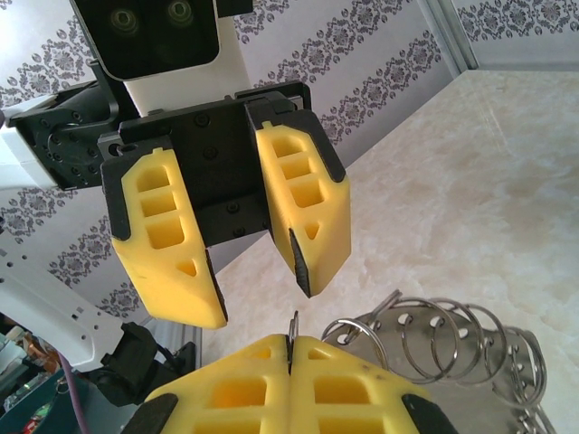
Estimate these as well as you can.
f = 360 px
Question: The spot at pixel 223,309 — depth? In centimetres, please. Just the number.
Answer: 10.4

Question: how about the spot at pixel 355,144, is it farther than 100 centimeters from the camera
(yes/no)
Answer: no

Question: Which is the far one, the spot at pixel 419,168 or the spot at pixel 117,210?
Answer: spot at pixel 419,168

